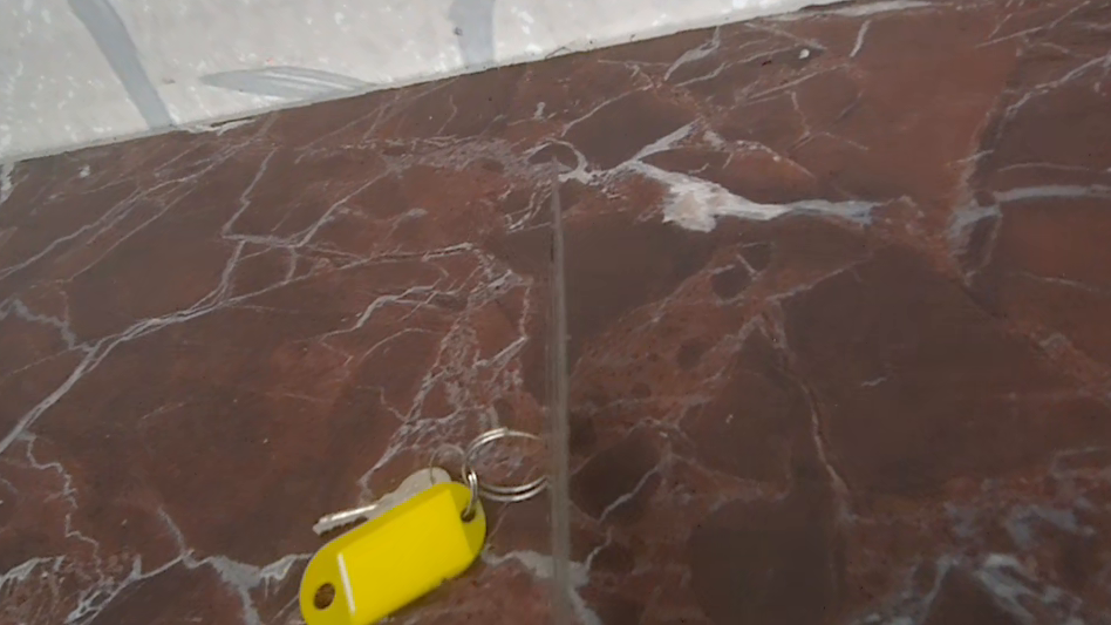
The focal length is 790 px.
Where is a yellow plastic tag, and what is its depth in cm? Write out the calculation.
Location: (388, 561)
Edges: (302, 611), (480, 509)
Apparent span = √((480 - 302)² + (611 - 509)²) = 205 px
Actual span ≈ 4.8 cm
Distance = focal length × actual span / apparent span = 790 × 4.8 / 205 = 18.5 cm
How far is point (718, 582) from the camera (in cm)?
17.2
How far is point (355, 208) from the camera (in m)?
0.31
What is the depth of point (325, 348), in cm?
26.2
